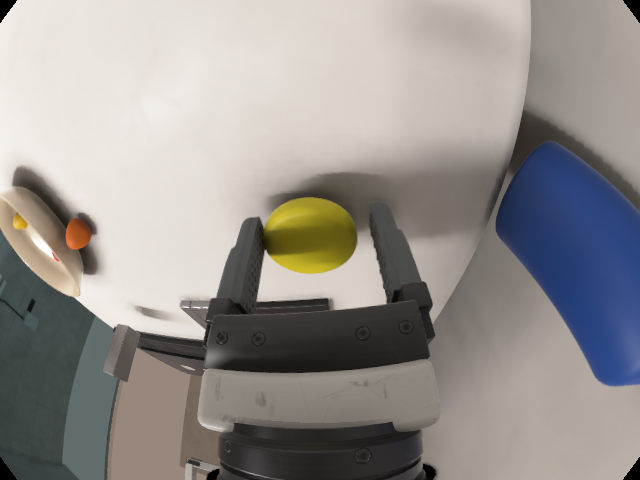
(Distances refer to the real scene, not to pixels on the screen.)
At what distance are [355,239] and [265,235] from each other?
47 mm

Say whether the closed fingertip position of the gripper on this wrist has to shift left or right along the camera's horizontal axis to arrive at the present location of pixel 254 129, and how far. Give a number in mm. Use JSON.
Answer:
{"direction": "left", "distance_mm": 32}

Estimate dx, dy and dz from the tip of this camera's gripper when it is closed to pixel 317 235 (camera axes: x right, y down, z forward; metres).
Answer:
(0.001, 0.009, -0.012)

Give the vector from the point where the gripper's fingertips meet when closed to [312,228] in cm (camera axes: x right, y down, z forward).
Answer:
(-0.1, 0.5, -1.5)

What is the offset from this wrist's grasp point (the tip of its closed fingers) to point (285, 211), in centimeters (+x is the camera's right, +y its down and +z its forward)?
(-1.4, -0.3, -2.0)

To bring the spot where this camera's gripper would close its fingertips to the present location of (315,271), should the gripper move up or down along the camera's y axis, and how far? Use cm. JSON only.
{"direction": "down", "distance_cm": 3.0}

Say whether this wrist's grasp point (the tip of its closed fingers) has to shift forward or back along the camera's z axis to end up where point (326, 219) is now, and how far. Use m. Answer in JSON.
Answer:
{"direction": "back", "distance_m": 0.019}

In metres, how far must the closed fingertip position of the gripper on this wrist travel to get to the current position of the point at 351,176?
0.03

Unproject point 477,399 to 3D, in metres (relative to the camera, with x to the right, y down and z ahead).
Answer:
(0.314, 0.318, 0.311)

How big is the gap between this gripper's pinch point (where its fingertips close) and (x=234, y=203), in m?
0.06

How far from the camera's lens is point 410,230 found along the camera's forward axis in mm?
162

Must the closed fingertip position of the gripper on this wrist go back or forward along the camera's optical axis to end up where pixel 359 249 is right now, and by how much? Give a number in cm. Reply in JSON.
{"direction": "forward", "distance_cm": 4.6}

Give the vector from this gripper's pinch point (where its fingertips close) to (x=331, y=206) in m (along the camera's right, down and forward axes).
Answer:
(0.008, -0.005, -0.018)

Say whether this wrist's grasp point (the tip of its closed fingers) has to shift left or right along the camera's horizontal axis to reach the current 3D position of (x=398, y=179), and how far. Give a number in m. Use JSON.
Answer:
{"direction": "right", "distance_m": 0.050}

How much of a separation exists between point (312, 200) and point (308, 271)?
0.05 metres

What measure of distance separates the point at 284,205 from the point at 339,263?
4.7 centimetres

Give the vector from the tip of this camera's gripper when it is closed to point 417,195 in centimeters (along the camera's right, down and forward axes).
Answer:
(6.6, -1.8, 1.0)

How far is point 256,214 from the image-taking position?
0.15m

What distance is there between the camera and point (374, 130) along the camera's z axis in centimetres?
11.0

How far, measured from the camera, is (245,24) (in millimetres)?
69
